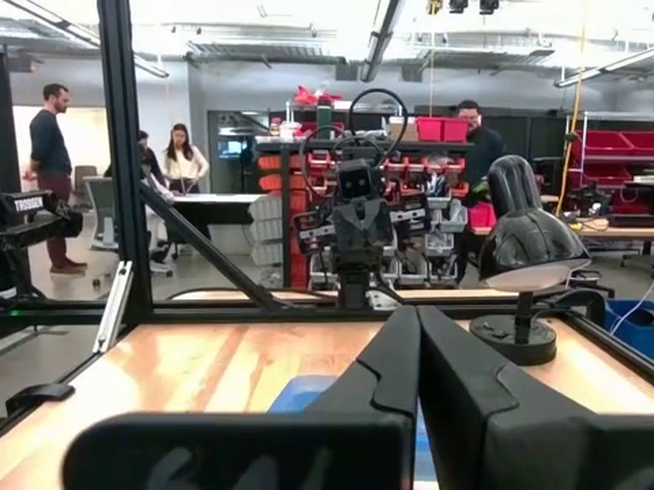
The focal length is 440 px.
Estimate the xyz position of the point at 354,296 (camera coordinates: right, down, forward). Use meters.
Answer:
(0.049, 0.086, 0.751)

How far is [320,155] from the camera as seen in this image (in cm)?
235.7

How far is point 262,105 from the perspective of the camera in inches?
191.24

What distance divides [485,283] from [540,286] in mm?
61

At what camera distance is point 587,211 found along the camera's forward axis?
269.3cm

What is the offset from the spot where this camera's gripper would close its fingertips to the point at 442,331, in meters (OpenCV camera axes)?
(0.001, -0.002, -0.021)

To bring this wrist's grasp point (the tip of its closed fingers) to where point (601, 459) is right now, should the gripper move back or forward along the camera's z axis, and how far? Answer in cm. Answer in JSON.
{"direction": "back", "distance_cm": 7.4}

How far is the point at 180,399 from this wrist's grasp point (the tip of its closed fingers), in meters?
0.479

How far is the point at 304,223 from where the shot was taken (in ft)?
2.003

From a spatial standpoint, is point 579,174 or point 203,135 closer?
point 579,174

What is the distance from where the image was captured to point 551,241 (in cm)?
45.9

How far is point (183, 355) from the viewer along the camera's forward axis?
0.634 m

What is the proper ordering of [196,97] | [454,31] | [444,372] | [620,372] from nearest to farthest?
1. [444,372]
2. [620,372]
3. [454,31]
4. [196,97]

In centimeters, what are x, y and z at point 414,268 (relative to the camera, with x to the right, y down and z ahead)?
(46.0, 12.4, 227.2)

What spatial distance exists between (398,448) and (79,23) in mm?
5338

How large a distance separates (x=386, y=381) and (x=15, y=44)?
19.023 feet

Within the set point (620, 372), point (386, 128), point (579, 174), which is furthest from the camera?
point (579, 174)

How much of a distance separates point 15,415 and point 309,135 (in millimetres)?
2113

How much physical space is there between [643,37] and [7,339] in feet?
18.372

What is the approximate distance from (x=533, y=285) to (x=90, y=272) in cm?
378.4

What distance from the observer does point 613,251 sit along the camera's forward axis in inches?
141.81

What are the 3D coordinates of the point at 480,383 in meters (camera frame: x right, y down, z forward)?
(0.023, 0.021, 0.065)

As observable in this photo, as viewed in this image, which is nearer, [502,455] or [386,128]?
[502,455]

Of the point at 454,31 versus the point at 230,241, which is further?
the point at 454,31

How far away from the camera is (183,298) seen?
831 mm

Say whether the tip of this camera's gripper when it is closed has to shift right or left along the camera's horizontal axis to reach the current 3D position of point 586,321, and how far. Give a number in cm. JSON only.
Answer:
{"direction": "right", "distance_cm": 39.7}

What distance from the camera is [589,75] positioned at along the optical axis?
171.38 inches
